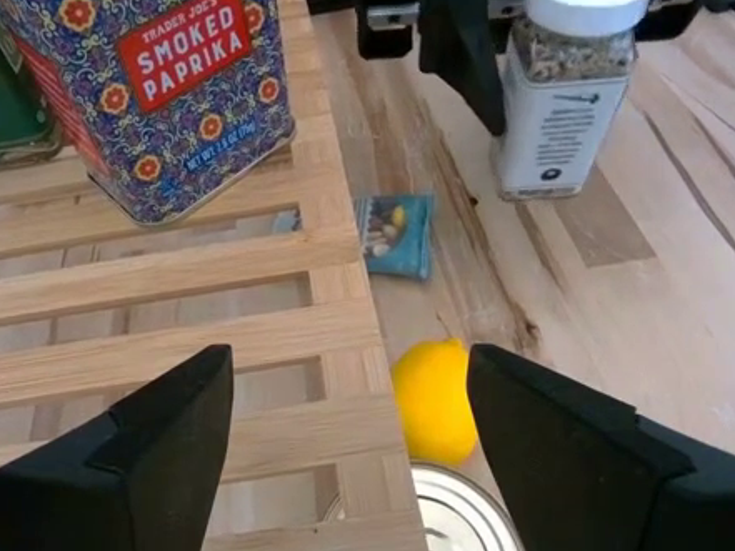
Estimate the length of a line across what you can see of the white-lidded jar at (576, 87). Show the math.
True span ≈ 5.0 cm
Opposite edges: (504, 68), (620, 99)
Apparent span = sqrt((620 - 504)^2 + (99 - 68)^2) = 120 px
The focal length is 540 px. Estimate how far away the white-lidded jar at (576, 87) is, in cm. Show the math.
Depth = focal length * true span / apparent span = 540 * 5.0 / 120 = 22.5 cm
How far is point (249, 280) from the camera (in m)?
0.154
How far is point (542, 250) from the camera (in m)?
0.353
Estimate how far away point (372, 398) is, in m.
0.128
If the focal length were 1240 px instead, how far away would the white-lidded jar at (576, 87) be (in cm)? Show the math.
Depth = focal length * true span / apparent span = 1240 * 5.0 / 120 = 51.7 cm
